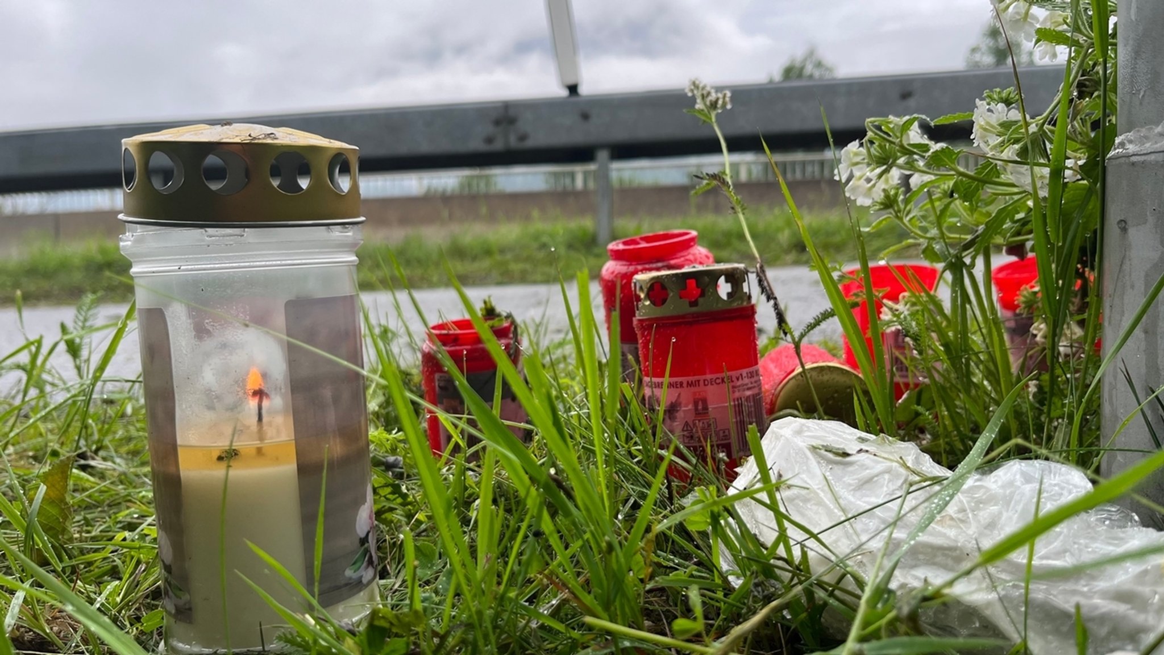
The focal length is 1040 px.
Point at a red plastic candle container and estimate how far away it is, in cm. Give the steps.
Location: (702, 360)
Edge pixels: (684, 269), (728, 477)
Apparent span = √((728 - 684)² + (477 - 269)²) = 213 px
True span ≈ 12.0 cm
Distance from the camera = focal length × true span / apparent span = 1040 × 12.0 / 213 = 58.6 cm
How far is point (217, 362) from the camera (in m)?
0.467
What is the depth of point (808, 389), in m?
0.663
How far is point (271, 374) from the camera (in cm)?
47.0
